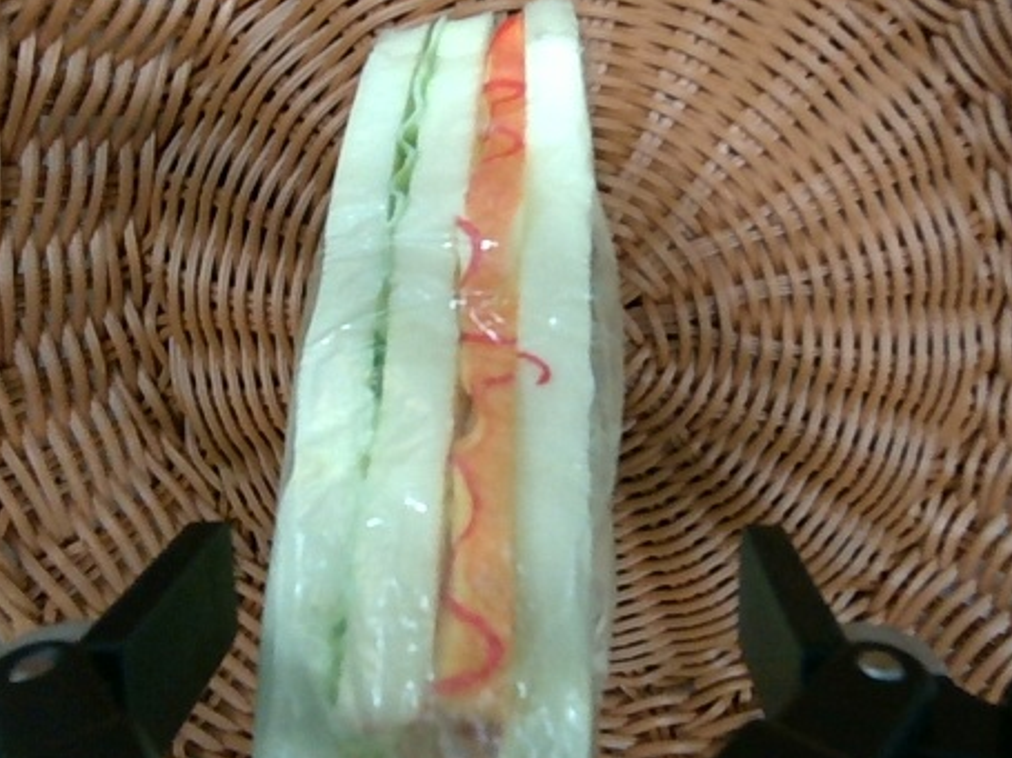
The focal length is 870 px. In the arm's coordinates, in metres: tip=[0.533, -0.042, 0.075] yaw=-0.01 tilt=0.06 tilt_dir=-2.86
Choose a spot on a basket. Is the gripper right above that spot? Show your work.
Basket: at (924, 72)
Going straight down, the gripper lands at: (493, 538)
Gap right in the picture ≈ 0.097 m
Gap up in the picture ≈ 0.088 m
Picture right, in the arm's axes = (cos(yaw), sin(yaw)) = (cos(-0.01), sin(-0.01)) = (1.000, -0.010)
Picture up, in the arm's axes = (-sin(yaw), cos(yaw)) = (0.010, 1.000)
Move = gap right · picture right + gap up · picture up = 0.097 · (1.000, -0.010) + 0.088 · (0.010, 1.000) = (0.098, 0.087) m
Target = tip + move = (0.533, -0.042) + (0.098, 0.087) = (0.631, 0.045) m
Distance to move = √(0.098² + 0.087²) = 0.131 m
Lined up (within 0.02 m)? 0.131 ≥ 0.02, so no
